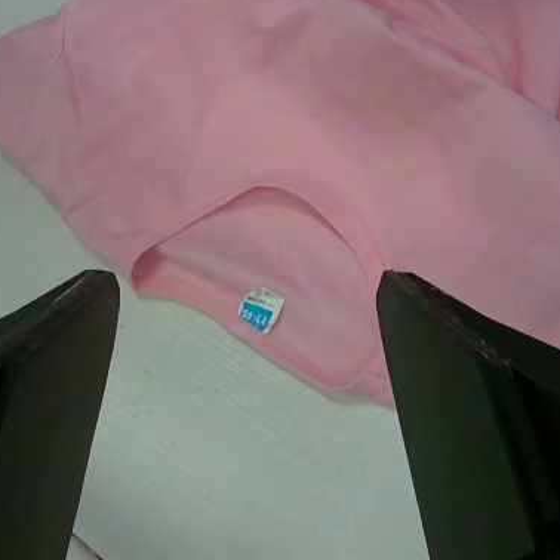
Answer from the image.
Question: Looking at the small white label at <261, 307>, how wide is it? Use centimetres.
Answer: about 2.5 cm

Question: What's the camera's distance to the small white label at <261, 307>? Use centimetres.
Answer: about 37.3 cm

